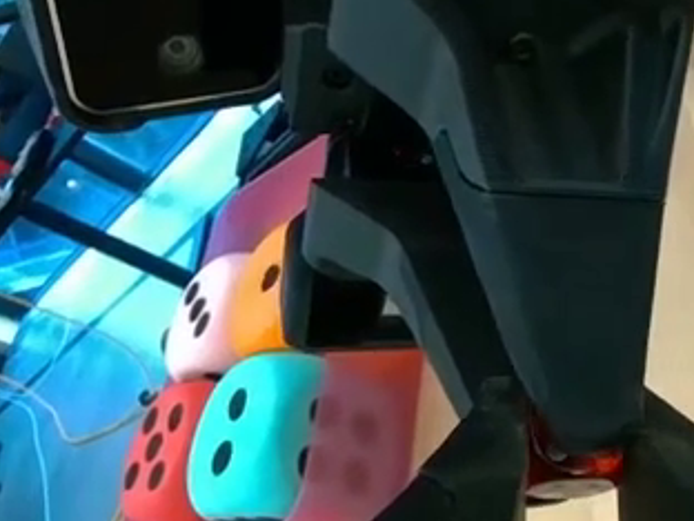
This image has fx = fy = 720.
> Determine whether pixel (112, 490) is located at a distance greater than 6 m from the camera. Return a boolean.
False
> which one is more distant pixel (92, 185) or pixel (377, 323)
Looks like pixel (92, 185).
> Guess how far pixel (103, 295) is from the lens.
3.89 m or so.
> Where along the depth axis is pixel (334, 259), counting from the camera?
About 0.17 m from the camera.
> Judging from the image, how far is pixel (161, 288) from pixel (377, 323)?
roughly 3.21 m
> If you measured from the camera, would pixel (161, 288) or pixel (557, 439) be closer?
Pixel (557, 439) is closer.
